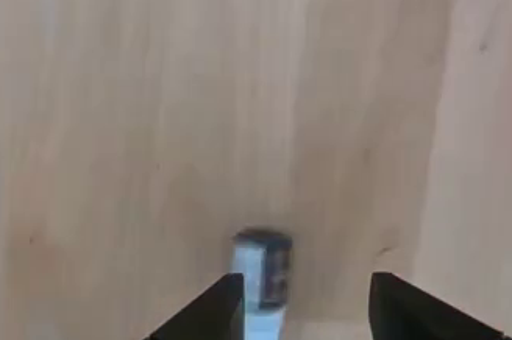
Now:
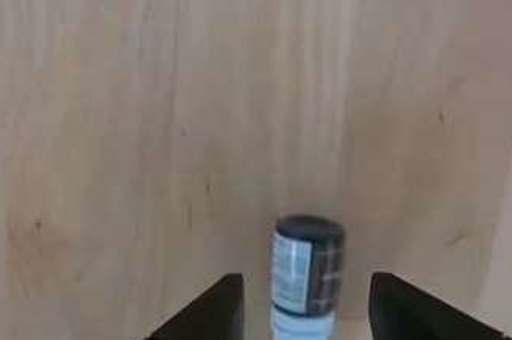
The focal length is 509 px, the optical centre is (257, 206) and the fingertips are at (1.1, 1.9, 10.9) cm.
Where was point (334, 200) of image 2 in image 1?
[285, 214]
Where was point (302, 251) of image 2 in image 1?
[255, 257]
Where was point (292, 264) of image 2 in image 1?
[247, 268]
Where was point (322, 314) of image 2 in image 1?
[273, 311]
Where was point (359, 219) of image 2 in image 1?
[306, 229]
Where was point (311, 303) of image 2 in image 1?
[263, 301]
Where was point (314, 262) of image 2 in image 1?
[266, 266]
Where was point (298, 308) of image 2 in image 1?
[253, 305]
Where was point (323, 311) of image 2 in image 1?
[274, 308]
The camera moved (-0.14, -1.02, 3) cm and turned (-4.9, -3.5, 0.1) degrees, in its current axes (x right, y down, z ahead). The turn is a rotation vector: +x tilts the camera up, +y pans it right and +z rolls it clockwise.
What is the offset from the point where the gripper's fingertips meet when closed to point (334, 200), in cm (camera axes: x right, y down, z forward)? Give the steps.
Same point in image 1: (285, 214)
Lens distortion: small
Without the rotation = (285, 214) rotated by (4.9, 3.5, -0.1) degrees = (316, 170)
Parallax in y = 170 - 200 = -30 px
Pixels from centre = 170 - 206 = -36 px
Depth = (focal length * move down - pixels from centre * move ahead) / parallax = (509 * (-1.02) - (-36) * 3) / (-30) = (-519.18 - (-108)) / (-30) = -411.18 / (-30) = 13.7 cm
Right of the camera = (x - centre x) * depth / focal length = (334 - 257) * 13.7 / 509 = 2.1 cm
Down from the camera = (y - centre y) * depth / focal length = (200 - 206) * 13.7 / 509 = -0.2 cm
Offset = (right, down, depth) - fingertips = (2.1, -0.2, 13.7) - (1.1, 1.9, 10.9) = (1.0, -2.1, 2.8) cm
If I closed now, would that point be between the fingertips? no
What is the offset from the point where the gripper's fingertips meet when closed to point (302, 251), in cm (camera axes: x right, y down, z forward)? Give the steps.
Same point in image 1: (255, 257)
Lens distortion: small
Without the rotation = (255, 257) rotated by (4.9, 3.5, -0.1) degrees = (286, 213)
Parallax in y = 213 - 251 = -38 px
Pixels from centre = 213 - 206 = 7 px
Depth = (focal length * move down - pixels from centre * move ahead) / parallax = (509 * (-1.02) - 7 * 3) / (-38) = (-519.18 - 21) / (-38) = -540.18 / (-38) = 14.2 cm
Right of the camera = (x - centre x) * depth / focal length = (302 - 257) * 14.2 / 509 = 1.3 cm
Down from the camera = (y - centre y) * depth / focal length = (251 - 206) * 14.2 / 509 = 1.3 cm
Offset = (right, down, depth) - fingertips = (1.3, 1.3, 14.2) - (1.1, 1.9, 10.9) = (0.2, -0.6, 3.3) cm
If I closed now, would that point be between the fingertips? no
